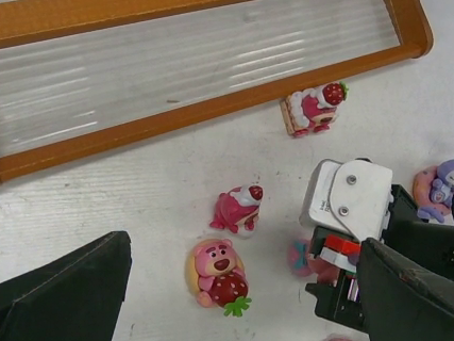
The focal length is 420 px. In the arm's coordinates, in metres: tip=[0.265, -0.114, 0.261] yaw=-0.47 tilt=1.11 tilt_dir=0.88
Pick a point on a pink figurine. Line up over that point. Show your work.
Pink figurine: pixel (235, 212)
Going straight down, the gripper lands at: (144, 260)
Error right in the picture ≈ 0.067 m
Error up in the picture ≈ 0.041 m
Picture right, in the arm's axes = (cos(yaw), sin(yaw)) = (cos(-0.47), sin(-0.47)) = (0.892, -0.453)
Picture up, in the arm's axes = (-sin(yaw), cos(yaw)) = (0.453, 0.892)
Move = error right * picture right + error up * picture up = 0.067 * (0.892, -0.453) + 0.041 * (0.453, 0.892) = (0.078, 0.006) m
Goal = tip + move = (0.265, -0.114) + (0.078, 0.006) = (0.343, -0.108) m
Length of the move = sqrt(0.078^2 + 0.006^2) = 0.078 m
Lined up already (within 0.02 m)? 0.078 >= 0.02, so no
